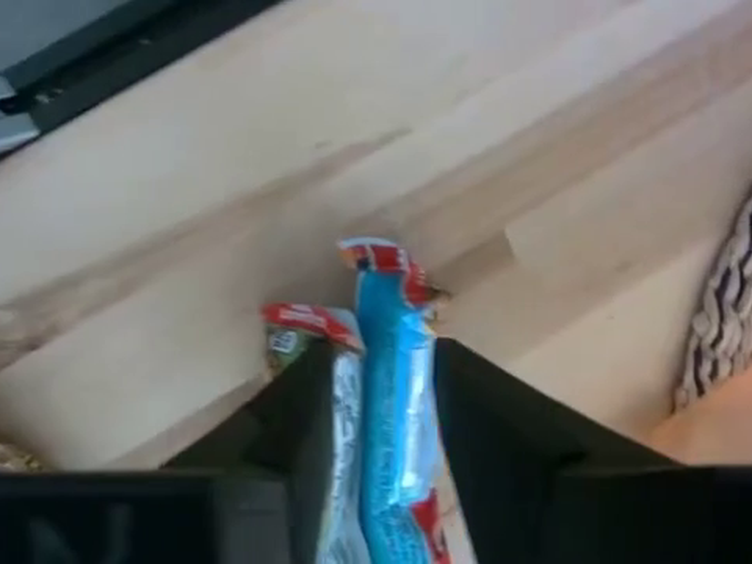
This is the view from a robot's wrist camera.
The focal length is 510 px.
Q: What is the depth gap between the gripper fingertips and the blue bar near (392, 368), along the approach direction only? Use a full sentence.
A: For the fingertips to be even with the blue bar near (392, 368), the arm must advance 33 mm.
Q: Give the vertical distance between the gripper's pointing direction and the blue bar near (392, 368) in the hand-mounted camera view. Use a full sentence.
A: The up/down offset of the blue bar near (392, 368) from the tool axis, in the gripper's own frame, is 20 mm down.
